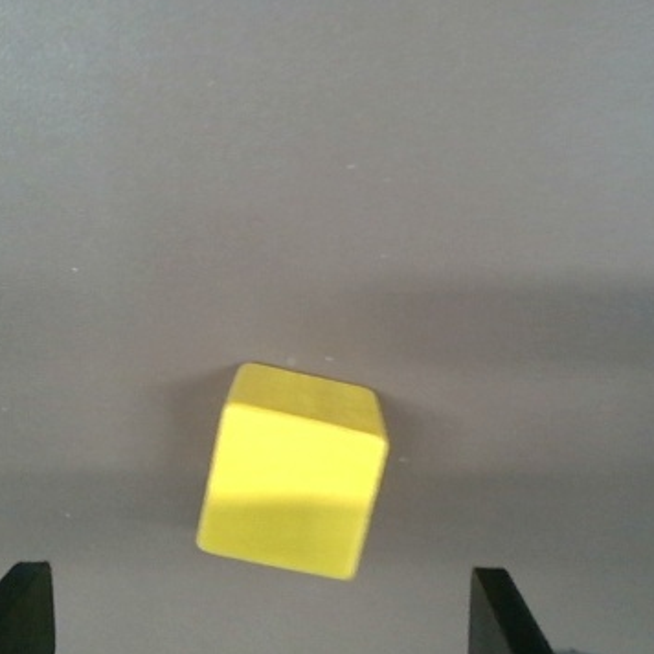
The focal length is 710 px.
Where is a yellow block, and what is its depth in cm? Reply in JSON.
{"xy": [294, 471], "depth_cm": 21.2}
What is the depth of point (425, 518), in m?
0.267
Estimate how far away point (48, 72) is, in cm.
23.2
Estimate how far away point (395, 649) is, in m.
0.279
